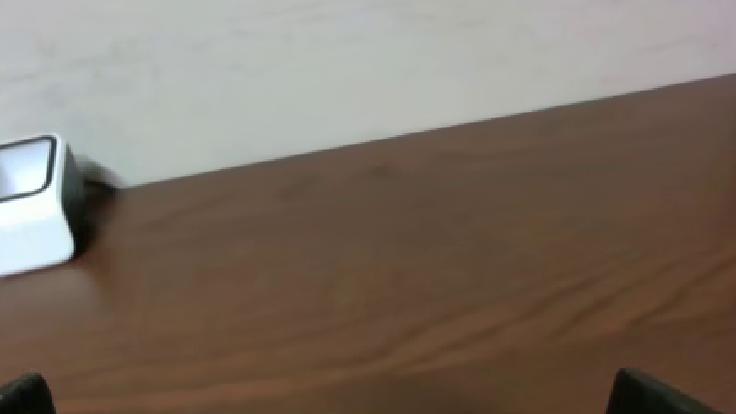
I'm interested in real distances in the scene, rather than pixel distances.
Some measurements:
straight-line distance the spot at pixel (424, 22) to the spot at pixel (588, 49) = 0.190 m
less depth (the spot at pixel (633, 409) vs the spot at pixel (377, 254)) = the spot at pixel (633, 409)
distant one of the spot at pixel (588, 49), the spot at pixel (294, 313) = the spot at pixel (588, 49)
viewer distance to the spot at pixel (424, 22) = 0.581 m
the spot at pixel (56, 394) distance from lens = 0.332 m
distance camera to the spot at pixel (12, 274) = 0.465 m
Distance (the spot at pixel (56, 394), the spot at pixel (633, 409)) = 0.353 m
